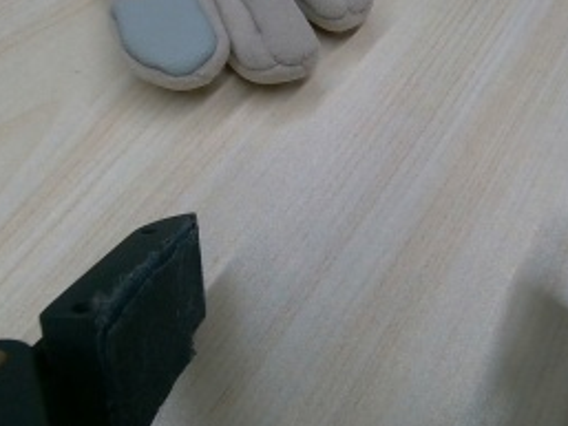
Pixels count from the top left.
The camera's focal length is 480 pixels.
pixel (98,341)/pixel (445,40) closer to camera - Pixel (98,341).
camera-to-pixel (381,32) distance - 14.0 centimeters.
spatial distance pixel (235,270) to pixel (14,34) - 10.5 centimeters.
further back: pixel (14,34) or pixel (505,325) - Pixel (14,34).
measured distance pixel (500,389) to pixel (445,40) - 9.8 centimeters.
